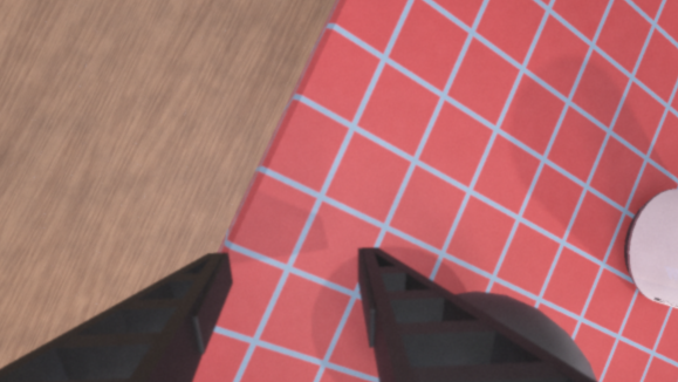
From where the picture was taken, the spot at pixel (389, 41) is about 12.0 centimetres away.
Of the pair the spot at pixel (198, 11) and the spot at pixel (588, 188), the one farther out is the spot at pixel (198, 11).
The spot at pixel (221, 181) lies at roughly 78.0 centimetres from the camera.
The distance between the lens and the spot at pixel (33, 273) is 68.0 centimetres.
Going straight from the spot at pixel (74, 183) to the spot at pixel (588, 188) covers 85.6 centimetres.
